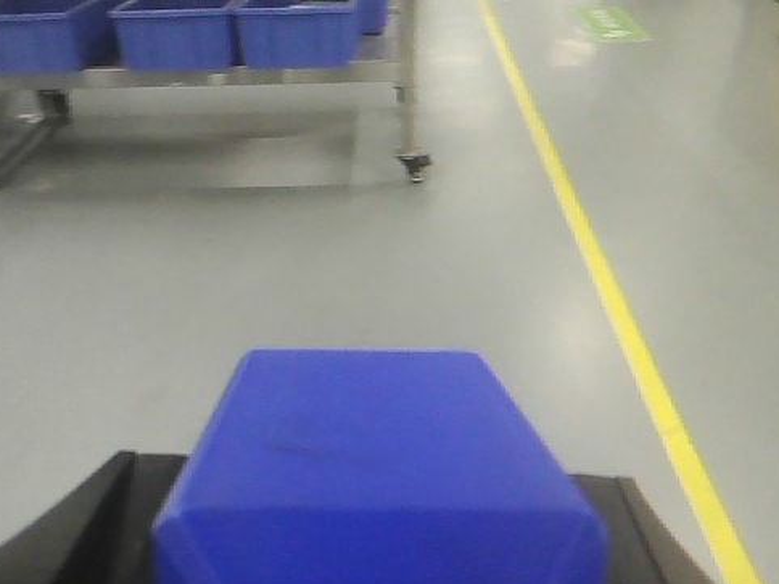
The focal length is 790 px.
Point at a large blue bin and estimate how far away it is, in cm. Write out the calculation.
Location: (380, 554)
Edge pixels: (156, 561), (604, 561)
Apparent size = 604 - 156 = 448 px
Real size ≈ 4.3 cm
Distance = focal length × real size / apparent size = 790 × 4.3 / 448 = 7.6 cm
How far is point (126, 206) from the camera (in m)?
2.491
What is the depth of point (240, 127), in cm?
301.6
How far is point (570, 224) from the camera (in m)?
2.274
